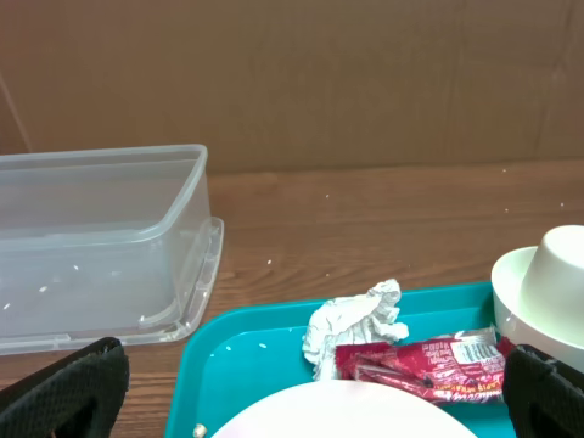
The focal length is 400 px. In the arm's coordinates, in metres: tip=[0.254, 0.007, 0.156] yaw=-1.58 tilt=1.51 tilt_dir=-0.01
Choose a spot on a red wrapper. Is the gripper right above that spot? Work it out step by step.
Red wrapper: at (444, 369)
Going straight down, the gripper lands: below the picture
Offset right in the picture ≈ 0.084 m
Offset up in the picture ≈ 0.119 m
Picture right, in the arm's axes = (cos(yaw), sin(yaw)) = (cos(-1.58), sin(-1.58)) = (-0.009, -1.000)
Picture up, in the arm's axes = (-sin(yaw), cos(yaw)) = (1.000, -0.009)
Move = offset right × picture right + offset up × picture up = 0.084 × (-0.009, -1.000) + 0.119 × (1.000, -0.009) = (0.118, -0.085) m
New position = tip + move = (0.254, 0.007) + (0.118, -0.085) = (0.372, -0.078) m
Length of the move = √(0.118² + (-0.085)²) = 0.145 m
Lined up (within 0.02 m)? 0.145 ≥ 0.02, so no
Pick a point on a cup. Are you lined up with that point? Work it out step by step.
Cup: at (579, 280)
Going straight down, the gripper lands: below the picture
Offset right in the picture ≈ 0.165 m
Offset up in the picture ≈ 0.132 m
Picture right, in the arm's axes = (cos(yaw), sin(yaw)) = (cos(-1.58), sin(-1.58)) = (-0.009, -1.000)
Picture up, in the arm's axes = (-sin(yaw), cos(yaw)) = (1.000, -0.009)
Move = offset right × picture right + offset up × picture up = 0.165 × (-0.009, -1.000) + 0.132 × (1.000, -0.009) = (0.131, -0.166) m
New position = tip + move = (0.254, 0.007) + (0.131, -0.166) = (0.385, -0.159) m
Length of the move = √(0.131² + (-0.166)²) = 0.211 m
Lined up (within 0.02 m)? 0.211 ≥ 0.02, so no
